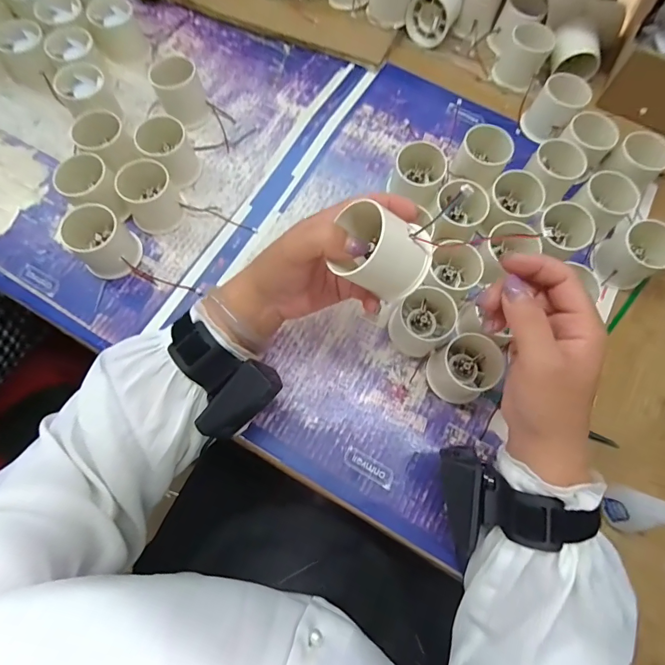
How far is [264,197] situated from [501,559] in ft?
1.301

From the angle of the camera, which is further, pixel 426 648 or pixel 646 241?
pixel 646 241

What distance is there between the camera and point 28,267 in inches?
15.59

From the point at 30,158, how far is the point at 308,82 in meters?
0.334

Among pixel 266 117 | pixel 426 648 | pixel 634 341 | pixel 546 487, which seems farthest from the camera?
pixel 266 117

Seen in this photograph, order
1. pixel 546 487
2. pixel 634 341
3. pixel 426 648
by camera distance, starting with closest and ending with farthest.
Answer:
pixel 546 487, pixel 426 648, pixel 634 341

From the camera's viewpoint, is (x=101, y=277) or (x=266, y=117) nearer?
(x=101, y=277)

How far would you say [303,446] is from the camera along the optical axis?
13.96 inches

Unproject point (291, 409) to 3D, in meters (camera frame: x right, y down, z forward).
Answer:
(-0.038, 0.072, 0.364)

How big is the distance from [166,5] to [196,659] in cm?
70.2

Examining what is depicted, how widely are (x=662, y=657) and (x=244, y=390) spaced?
0.395m

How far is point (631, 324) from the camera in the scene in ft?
1.318

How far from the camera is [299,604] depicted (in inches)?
10.75

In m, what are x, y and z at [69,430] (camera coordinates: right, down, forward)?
(-0.201, 0.075, 0.297)

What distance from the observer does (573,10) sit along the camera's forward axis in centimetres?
46.7

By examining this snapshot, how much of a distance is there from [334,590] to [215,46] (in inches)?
25.36

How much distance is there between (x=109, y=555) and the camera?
0.298 meters

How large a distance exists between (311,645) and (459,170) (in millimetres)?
438

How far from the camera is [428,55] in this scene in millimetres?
506

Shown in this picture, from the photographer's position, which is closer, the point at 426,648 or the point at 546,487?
the point at 546,487

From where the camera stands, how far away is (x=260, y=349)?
32.9cm

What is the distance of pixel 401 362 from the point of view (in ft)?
1.249

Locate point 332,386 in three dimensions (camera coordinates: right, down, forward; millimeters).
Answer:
(0, 52, 373)
